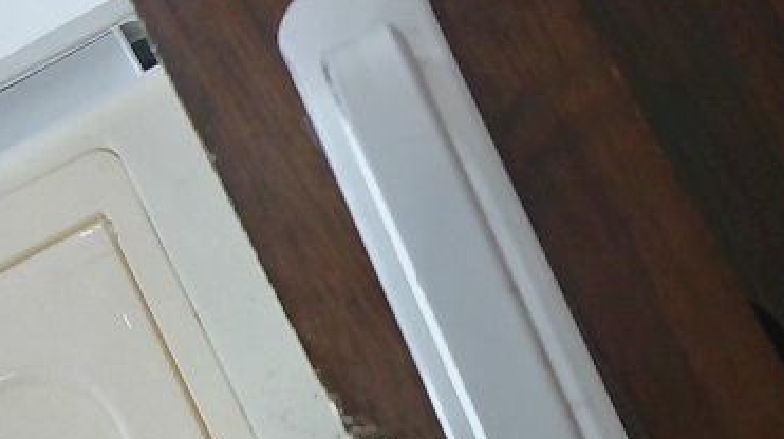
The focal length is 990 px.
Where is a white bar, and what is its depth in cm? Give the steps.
Location: (504, 359)
Edges: (439, 412), (584, 349)
Apparent span = √((584 − 439)² + (412 − 349)²) = 158 px
Physical span ≈ 2.5 cm
Distance from the camera = focal length × physical span ÷ apparent span = 990 × 2.5 ÷ 158 = 15.7 cm
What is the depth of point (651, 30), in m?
0.275
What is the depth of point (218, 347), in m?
0.281
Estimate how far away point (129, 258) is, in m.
0.288
